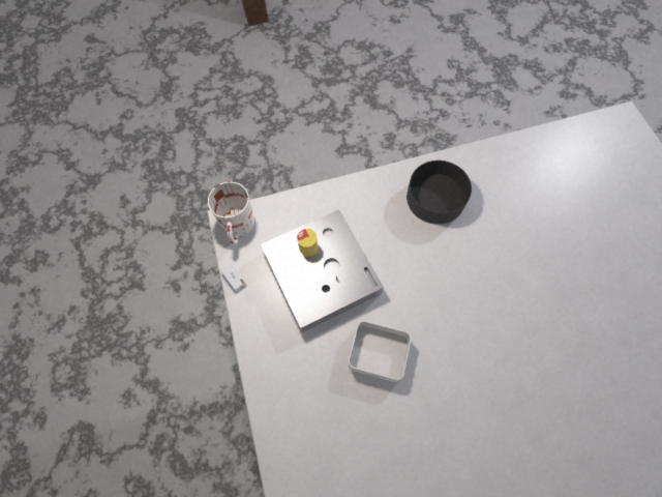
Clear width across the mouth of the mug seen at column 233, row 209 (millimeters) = 77
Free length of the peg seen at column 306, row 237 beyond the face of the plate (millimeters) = 48
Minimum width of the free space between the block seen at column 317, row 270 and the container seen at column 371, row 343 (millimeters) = 38
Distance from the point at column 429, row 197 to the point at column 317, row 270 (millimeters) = 308
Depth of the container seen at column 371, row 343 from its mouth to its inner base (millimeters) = 33
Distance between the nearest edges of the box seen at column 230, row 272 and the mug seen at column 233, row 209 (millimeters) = 39
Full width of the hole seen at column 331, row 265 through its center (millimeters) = 33
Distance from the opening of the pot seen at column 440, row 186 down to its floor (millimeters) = 49
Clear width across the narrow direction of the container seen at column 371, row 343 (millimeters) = 87
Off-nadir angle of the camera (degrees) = 23
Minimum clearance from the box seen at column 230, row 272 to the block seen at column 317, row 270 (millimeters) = 60
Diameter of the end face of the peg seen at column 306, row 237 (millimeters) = 40
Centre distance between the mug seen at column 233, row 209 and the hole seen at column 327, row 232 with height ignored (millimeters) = 200
